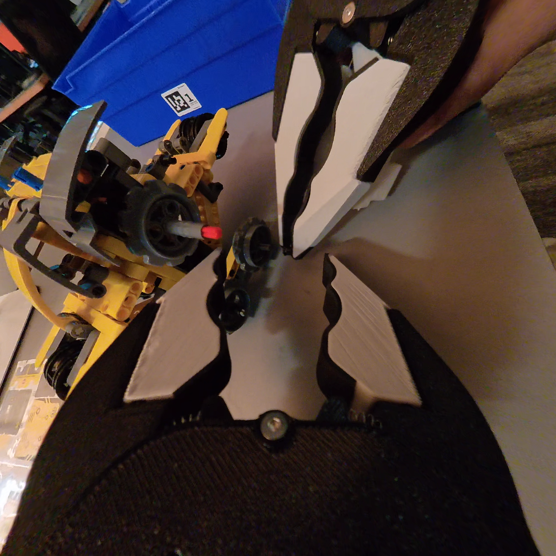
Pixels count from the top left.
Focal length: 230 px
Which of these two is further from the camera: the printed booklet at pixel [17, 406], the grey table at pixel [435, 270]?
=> the printed booklet
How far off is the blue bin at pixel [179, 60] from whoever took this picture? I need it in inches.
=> about 9.8 inches
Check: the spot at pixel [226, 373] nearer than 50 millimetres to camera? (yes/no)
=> no
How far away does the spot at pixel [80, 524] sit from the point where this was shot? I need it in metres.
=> about 0.039 metres
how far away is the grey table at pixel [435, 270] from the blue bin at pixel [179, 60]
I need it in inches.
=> about 12.6 inches
